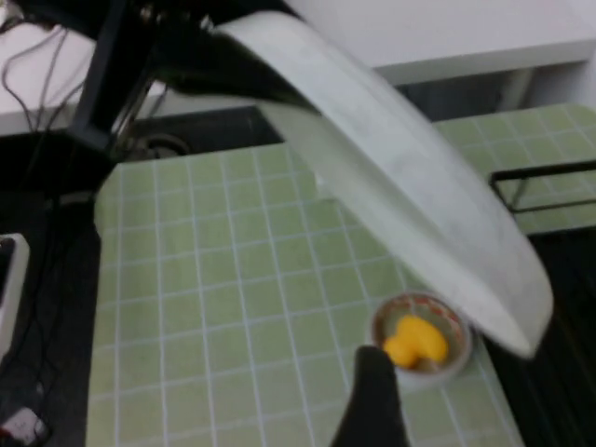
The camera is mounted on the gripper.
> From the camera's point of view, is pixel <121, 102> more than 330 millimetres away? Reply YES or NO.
NO
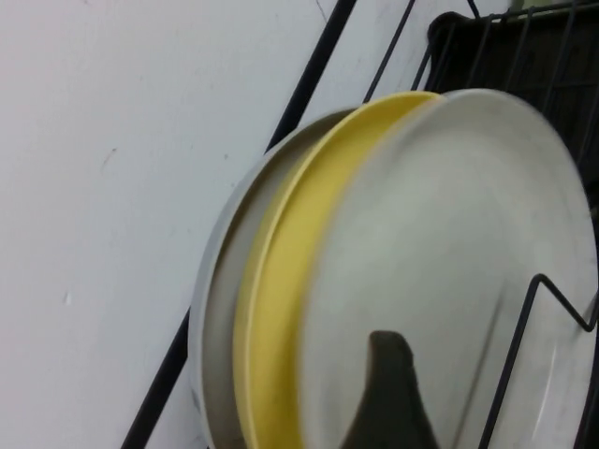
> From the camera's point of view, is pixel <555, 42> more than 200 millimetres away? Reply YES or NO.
YES
